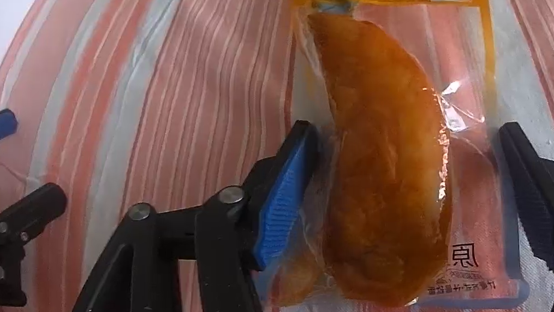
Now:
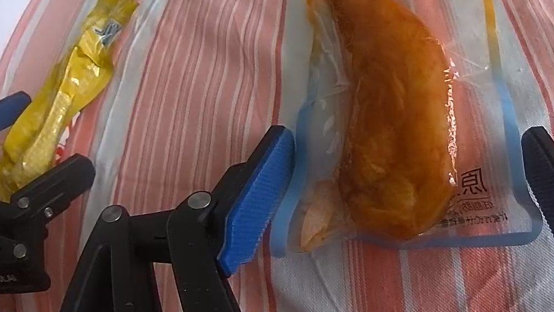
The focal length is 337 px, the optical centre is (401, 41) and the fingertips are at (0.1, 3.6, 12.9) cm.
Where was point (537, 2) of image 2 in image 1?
out of view
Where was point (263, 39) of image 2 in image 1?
[267, 84]
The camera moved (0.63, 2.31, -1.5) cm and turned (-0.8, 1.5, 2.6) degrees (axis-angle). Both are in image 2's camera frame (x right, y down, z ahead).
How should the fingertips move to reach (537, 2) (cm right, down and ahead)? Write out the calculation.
In image 1: out of view, so can't triangulate
Depth by eye ≈ 16.0 cm
Right of the camera ≈ 6.9 cm
Down from the camera ≈ -2.0 cm
From the fingertips = (right, down, depth) − fingertips = (6.9, -2.0, 16.0) − (0.1, 3.6, 12.9) = (6.8, -5.6, 3.1) cm
Is that point where the fingertips would close? no
